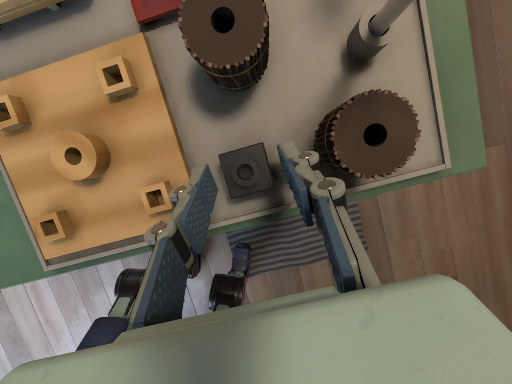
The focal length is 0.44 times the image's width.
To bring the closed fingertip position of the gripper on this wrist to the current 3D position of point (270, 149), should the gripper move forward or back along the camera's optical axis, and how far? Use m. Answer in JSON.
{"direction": "forward", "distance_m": 0.046}

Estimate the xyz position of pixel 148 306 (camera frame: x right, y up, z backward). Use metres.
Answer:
(-0.035, -0.038, -0.079)

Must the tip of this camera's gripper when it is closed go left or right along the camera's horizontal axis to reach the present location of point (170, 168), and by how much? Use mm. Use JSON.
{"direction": "left", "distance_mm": 70}

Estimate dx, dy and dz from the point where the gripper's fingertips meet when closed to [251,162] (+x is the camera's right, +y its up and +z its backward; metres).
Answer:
(0.003, 0.014, -0.015)

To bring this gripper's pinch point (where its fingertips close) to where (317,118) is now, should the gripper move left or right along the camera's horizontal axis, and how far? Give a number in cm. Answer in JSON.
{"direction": "right", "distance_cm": 6.0}

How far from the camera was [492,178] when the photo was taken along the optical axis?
103.8 centimetres

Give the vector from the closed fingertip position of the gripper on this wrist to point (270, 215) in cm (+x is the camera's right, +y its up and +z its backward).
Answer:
(2.1, -3.2, -6.4)

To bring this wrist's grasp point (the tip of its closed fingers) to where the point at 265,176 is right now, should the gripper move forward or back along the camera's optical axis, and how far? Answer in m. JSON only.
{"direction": "forward", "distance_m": 0.024}

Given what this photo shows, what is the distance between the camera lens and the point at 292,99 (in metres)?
0.208

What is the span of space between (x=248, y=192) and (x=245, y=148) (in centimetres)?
3.6

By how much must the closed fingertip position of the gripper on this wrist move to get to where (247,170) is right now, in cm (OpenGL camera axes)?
(0.0, 0.9, -2.4)

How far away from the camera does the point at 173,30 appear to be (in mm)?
204

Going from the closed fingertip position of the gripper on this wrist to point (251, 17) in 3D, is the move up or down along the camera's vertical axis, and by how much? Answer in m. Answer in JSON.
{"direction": "up", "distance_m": 0.098}

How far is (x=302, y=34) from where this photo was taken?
199mm

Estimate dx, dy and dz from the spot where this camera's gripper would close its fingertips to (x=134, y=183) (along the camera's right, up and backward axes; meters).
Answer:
(-0.104, -0.001, -0.047)

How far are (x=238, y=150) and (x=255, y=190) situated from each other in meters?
0.035

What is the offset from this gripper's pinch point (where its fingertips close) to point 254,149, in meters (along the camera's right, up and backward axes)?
(0.005, 0.025, -0.021)

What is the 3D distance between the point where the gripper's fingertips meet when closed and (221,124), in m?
0.072

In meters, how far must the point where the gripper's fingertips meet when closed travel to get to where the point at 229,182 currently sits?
0.030

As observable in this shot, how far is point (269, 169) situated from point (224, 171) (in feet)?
0.120
